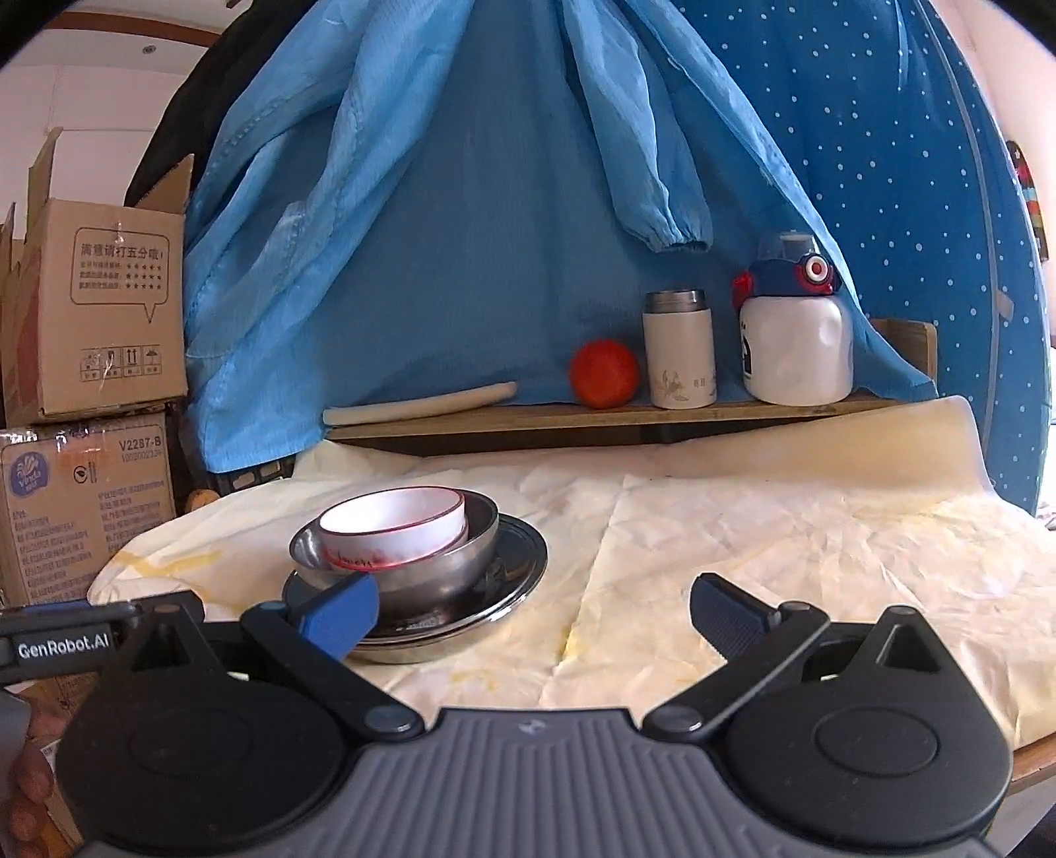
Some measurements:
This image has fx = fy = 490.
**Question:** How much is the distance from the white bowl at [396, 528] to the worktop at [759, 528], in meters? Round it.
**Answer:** 0.25 meters.

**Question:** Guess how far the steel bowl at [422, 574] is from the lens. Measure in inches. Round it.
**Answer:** 9 inches.

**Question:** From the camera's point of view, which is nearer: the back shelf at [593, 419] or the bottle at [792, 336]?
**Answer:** The bottle.

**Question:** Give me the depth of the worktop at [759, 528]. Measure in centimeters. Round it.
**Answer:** 33 centimeters.

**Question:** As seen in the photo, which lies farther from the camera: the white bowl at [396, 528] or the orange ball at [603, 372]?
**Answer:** The orange ball.

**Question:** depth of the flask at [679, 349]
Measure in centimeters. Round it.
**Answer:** 42 centimeters.

